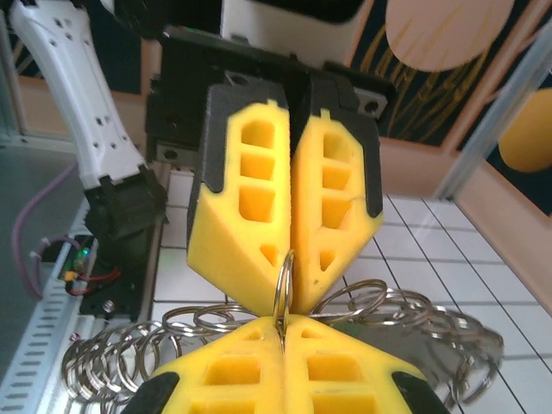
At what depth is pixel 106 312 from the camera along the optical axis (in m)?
0.42

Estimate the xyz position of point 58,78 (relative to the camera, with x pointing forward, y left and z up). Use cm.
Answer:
(35.9, 23.2, 14.1)

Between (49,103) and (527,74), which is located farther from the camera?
(527,74)

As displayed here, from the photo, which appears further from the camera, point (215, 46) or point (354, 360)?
point (215, 46)

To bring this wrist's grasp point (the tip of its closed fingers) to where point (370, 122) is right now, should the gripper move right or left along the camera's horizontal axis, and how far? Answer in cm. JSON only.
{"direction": "right", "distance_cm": 3.2}

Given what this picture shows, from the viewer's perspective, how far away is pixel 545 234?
2.265 ft

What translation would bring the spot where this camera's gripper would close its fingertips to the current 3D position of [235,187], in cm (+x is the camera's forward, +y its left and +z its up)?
(0.1, 1.3, 4.1)

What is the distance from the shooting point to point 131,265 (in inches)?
18.12

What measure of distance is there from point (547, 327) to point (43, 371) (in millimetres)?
771

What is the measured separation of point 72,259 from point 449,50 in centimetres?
78.2

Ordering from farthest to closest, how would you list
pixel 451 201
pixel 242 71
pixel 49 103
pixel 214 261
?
pixel 451 201 → pixel 49 103 → pixel 242 71 → pixel 214 261

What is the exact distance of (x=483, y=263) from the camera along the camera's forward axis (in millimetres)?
701

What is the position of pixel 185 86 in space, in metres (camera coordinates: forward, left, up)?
(0.126, 0.034, 0.046)

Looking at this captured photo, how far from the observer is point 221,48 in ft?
0.38

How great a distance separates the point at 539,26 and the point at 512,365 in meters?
0.65

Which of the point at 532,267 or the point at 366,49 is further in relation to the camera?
the point at 532,267

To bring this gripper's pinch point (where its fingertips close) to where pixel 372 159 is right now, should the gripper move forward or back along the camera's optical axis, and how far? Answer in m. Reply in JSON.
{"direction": "forward", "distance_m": 0.020}

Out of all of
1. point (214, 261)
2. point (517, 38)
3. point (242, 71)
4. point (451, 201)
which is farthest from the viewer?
point (451, 201)

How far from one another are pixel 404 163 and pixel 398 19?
339 millimetres

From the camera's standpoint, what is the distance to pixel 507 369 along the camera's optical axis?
0.51 metres

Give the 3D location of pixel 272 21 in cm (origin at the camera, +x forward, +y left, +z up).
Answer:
(12.6, 0.1, 7.0)

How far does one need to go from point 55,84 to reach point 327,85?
36.3 cm

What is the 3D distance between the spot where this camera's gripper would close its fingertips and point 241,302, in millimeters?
16

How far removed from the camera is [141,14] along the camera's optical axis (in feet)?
0.69

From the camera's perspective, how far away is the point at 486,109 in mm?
792

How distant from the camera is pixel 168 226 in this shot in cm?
56.7

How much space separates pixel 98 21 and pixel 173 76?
570 millimetres
